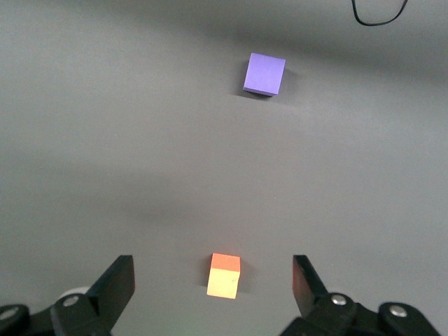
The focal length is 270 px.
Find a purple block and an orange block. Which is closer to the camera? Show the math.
Purple block: pixel (264, 73), depth ~ 48.3 cm
Orange block: pixel (224, 276), depth ~ 55.2 cm
Compare the depths: 48.3 < 55.2
Closer to the camera: purple block
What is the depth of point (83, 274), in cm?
62.2
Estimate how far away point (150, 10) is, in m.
0.517
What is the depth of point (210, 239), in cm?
60.0
